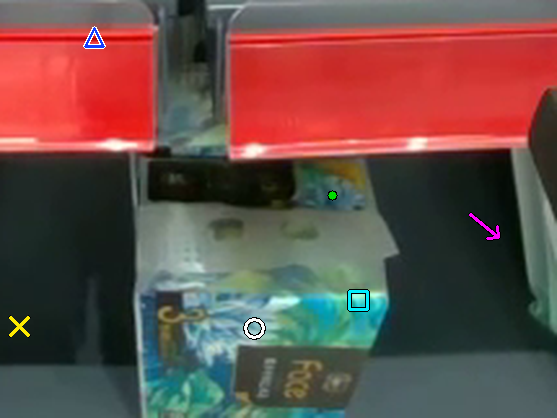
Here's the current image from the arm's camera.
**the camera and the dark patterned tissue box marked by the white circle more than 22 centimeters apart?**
yes

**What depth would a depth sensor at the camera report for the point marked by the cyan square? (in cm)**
47.1 centimeters

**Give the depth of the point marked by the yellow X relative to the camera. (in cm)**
64.5 centimeters

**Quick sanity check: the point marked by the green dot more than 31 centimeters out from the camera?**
yes

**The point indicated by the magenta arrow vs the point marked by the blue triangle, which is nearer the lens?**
the point marked by the blue triangle

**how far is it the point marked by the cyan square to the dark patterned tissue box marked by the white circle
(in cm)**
6.3 centimeters

